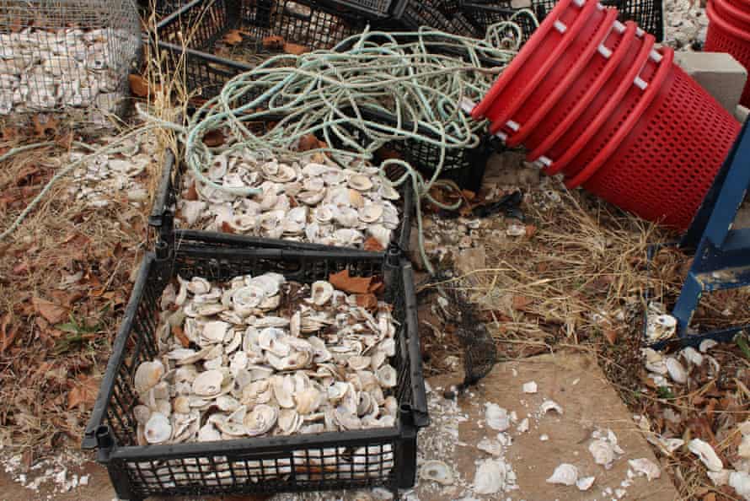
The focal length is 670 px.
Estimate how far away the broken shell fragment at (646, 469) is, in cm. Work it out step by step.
Opposite edges: (629, 459), (658, 477)
Actual span ≈ 10.9 cm
Span in the image = √((658 - 629)² + (477 - 459)²) = 34 px
Depth = focal length · actual span / span in the image = 670 · 10.9 / 34 = 214.8 cm
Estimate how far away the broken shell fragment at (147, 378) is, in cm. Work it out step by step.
Opposite edges: (145, 361), (145, 391)
Actual span ≈ 9.1 cm
Span in the image = 391 - 361 = 30 px
Depth = focal length · actual span / span in the image = 670 · 9.1 / 30 = 203.2 cm
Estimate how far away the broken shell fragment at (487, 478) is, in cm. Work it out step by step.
Opposite edges: (489, 458), (489, 494)
Actual span ≈ 11.0 cm
Span in the image = 494 - 458 = 36 px
Depth = focal length · actual span / span in the image = 670 · 11.0 / 36 = 204.7 cm
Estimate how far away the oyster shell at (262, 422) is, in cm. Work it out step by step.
Opposite edges: (244, 420), (277, 420)
Actual span ≈ 9.5 cm
Span in the image = 277 - 244 = 33 px
Depth = focal length · actual span / span in the image = 670 · 9.5 / 33 = 192.9 cm
